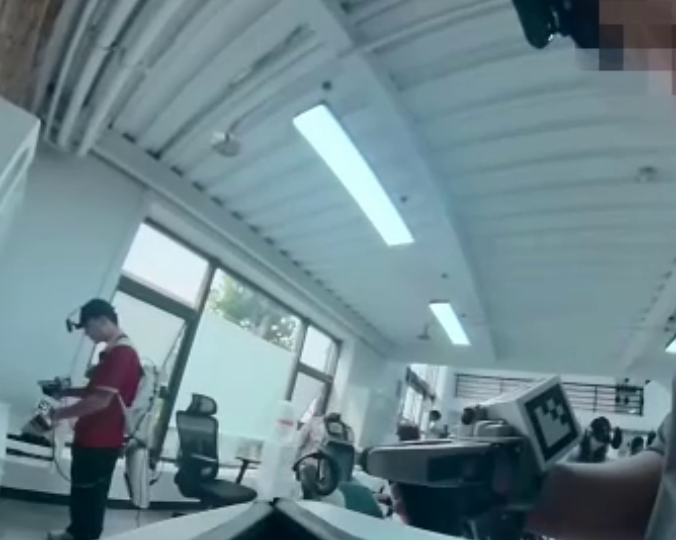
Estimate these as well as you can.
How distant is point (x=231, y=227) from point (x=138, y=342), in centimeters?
approx. 148.2 cm
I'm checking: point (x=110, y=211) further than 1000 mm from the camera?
yes
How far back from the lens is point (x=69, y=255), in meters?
approx. 1.764 m
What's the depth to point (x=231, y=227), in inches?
approx. 119.9 in
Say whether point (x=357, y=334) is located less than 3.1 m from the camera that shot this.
no
